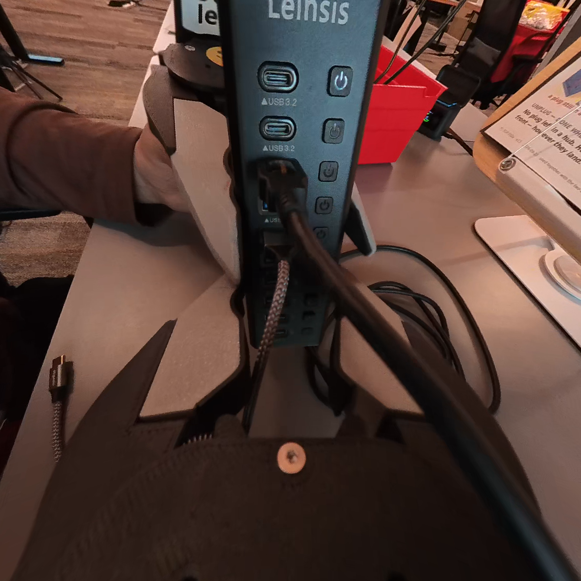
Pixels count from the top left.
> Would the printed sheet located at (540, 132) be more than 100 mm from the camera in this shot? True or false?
True.
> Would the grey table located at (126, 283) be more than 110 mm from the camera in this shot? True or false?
True.
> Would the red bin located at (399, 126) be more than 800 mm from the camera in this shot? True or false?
False.
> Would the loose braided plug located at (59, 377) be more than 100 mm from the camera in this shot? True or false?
True.
